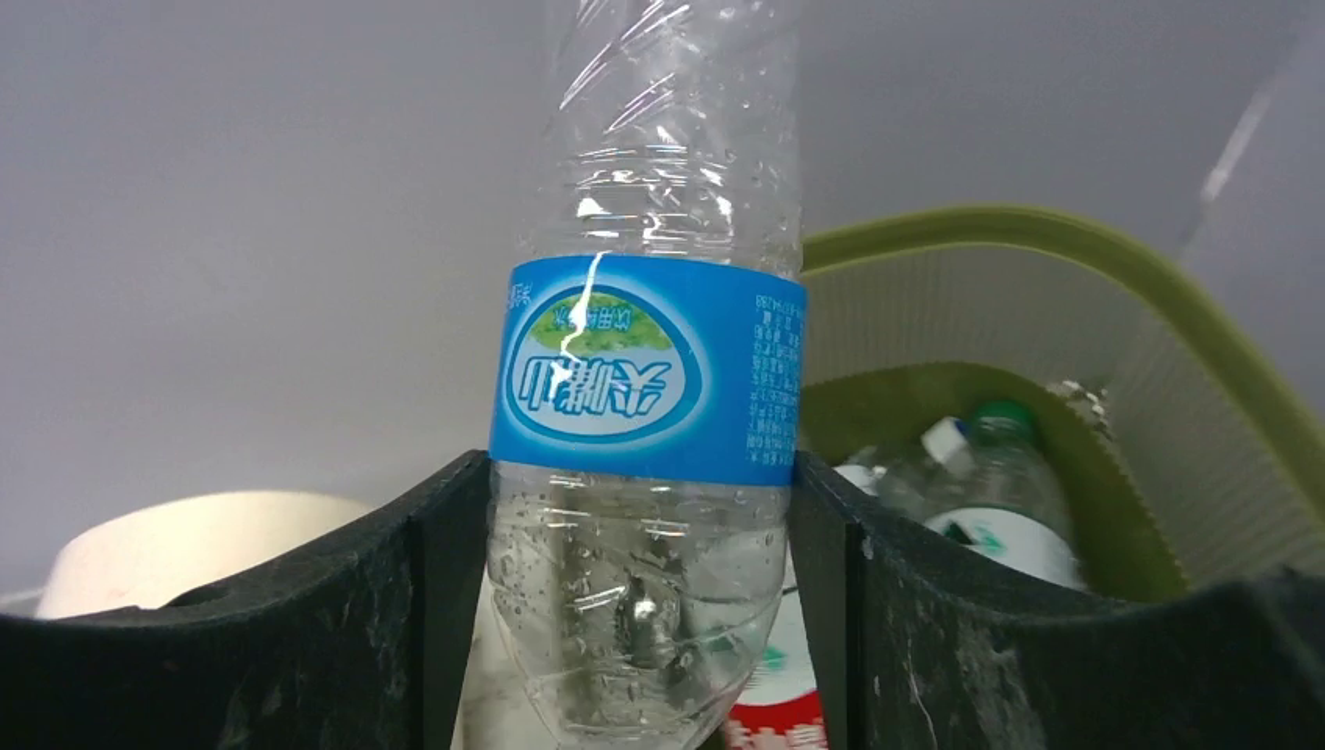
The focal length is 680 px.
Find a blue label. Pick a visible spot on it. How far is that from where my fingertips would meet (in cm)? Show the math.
Where the fingertips would meet: pixel (636, 463), depth: about 14.9 cm
Blue label: pixel (650, 342), depth: about 11.9 cm
Ahead = object depth - fingertip depth = 11.9 - 14.9 = -3.0 cm
Right of the fingertips: about 0.4 cm
Down from the fingertips: about -2.5 cm
Total distance = sqrt(ahead^2 + right^2 + down^2) = sqrt((-3.0)^2 + 0.4^2 + (-2.5)^2) = 3.9 cm
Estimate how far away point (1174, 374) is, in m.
0.252
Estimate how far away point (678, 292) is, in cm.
12.0
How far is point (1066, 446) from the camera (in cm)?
33.9
